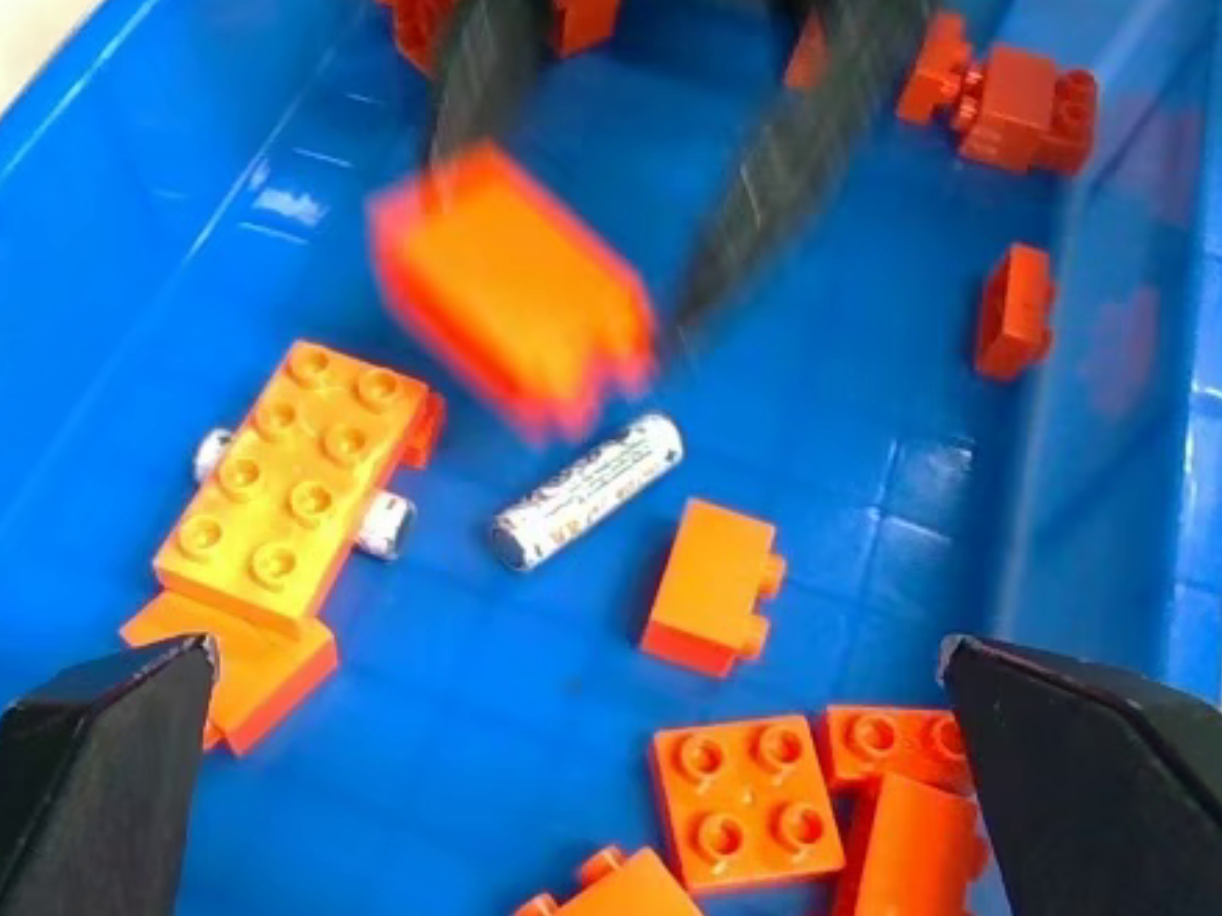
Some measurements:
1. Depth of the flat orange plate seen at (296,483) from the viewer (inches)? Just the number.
8.0
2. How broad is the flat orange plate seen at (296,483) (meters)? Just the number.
0.028
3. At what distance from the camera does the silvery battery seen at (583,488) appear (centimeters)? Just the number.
21.6
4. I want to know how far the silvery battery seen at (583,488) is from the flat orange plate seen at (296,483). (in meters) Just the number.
0.056
